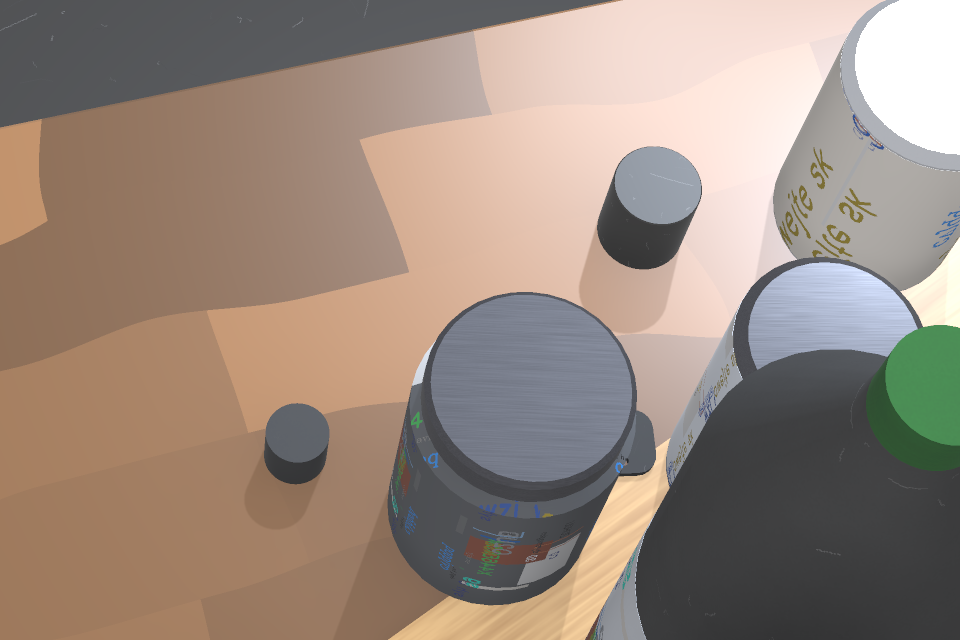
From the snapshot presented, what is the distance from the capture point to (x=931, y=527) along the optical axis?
1.700 ft

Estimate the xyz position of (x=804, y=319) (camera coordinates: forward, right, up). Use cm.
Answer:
(71.0, 10.6, 0.0)

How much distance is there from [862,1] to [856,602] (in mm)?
443

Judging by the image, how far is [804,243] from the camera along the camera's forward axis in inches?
33.18

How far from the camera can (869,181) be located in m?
0.78

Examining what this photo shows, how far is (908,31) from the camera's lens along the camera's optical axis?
778 mm

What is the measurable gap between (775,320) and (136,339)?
25.0 centimetres

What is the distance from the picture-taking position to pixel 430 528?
2.413 feet

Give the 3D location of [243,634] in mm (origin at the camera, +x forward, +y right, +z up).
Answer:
(771, -84, -112)

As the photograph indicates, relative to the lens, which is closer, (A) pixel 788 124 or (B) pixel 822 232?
(B) pixel 822 232

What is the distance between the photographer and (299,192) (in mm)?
849

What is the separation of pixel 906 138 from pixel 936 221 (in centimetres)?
5.1

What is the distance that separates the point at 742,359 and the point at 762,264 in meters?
0.16

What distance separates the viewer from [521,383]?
0.69 m

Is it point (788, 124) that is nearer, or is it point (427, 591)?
point (427, 591)

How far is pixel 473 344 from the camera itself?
0.70 metres
